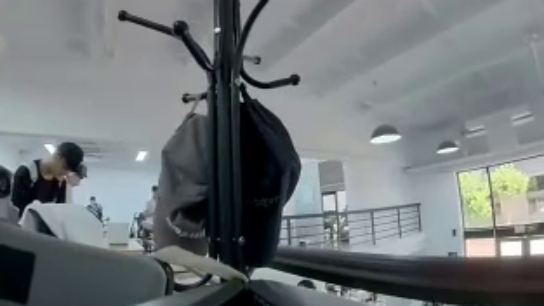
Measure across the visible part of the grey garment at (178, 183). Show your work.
Real size ≈ 7.5 cm
Edge pixels: (160, 183), (207, 185)
Apparent size = √((207 − 160)² + (185 − 183)²) = 47 px
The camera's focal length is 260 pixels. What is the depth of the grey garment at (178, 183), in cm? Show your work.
Distance = focal length × real size ÷ apparent size = 260 × 7.5 ÷ 47 = 41.5 cm
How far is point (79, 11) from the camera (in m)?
2.600
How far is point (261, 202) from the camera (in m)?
0.364
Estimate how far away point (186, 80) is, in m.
4.333
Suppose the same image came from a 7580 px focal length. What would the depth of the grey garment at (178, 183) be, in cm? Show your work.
Distance = focal length × real size ÷ apparent size = 7580 × 7.5 ÷ 47 = 1209.6 cm
